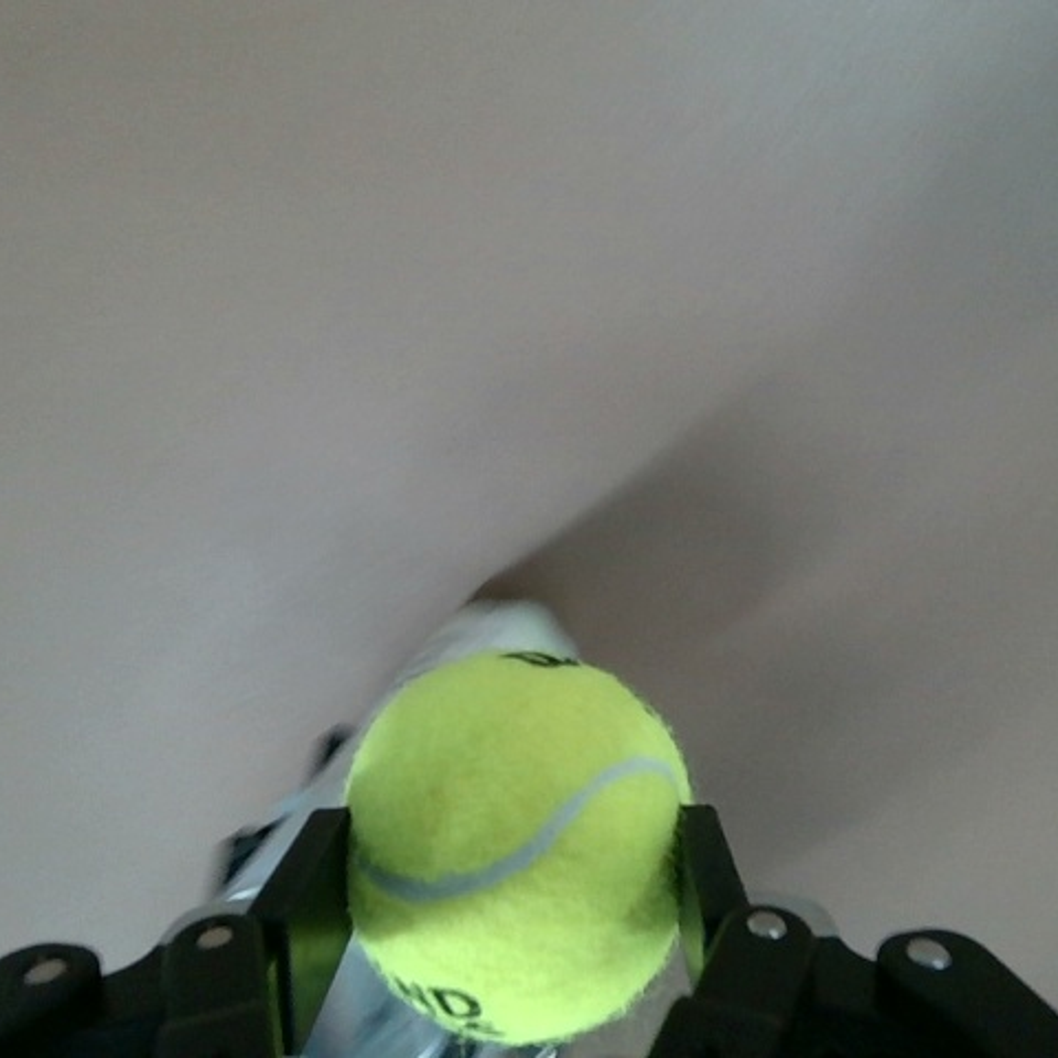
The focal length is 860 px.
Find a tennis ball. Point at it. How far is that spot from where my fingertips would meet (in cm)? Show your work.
Where the fingertips would meet: at (513, 843), depth: about 16.4 cm
Tennis ball: at (516, 787), depth: about 13.8 cm
Ahead = object depth - fingertip depth = 13.8 - 16.4 = -2.6 cm
Right of the fingertips: about 0.2 cm
Down from the fingertips: about -1.8 cm
Straight-line distance = sqrt(ahead^2 + right^2 + down^2) = sqrt((-2.6)^2 + 0.2^2 + (-1.8)^2) = 3.2 cm
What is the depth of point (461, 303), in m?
0.371
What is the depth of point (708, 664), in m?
0.415
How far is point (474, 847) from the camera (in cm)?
13.4
